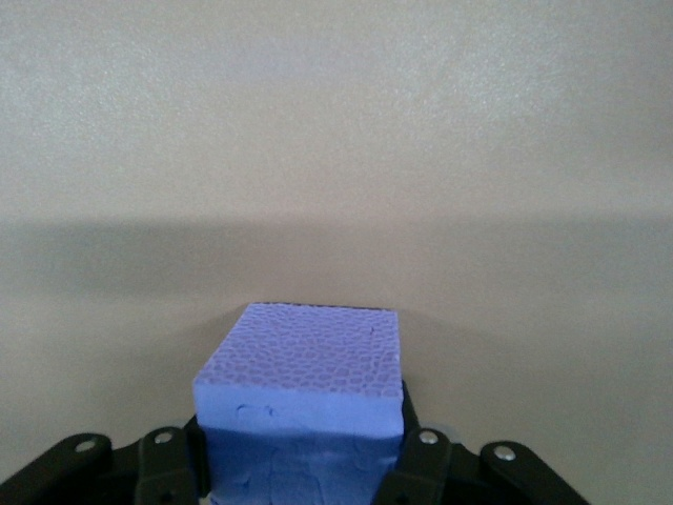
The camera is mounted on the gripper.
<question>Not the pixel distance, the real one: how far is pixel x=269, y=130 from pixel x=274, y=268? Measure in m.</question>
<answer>~0.052 meters</answer>
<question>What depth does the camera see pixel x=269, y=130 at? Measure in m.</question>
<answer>The camera is 0.148 meters from pixel x=269, y=130.</answer>
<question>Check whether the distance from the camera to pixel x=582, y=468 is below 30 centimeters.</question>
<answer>Yes.</answer>
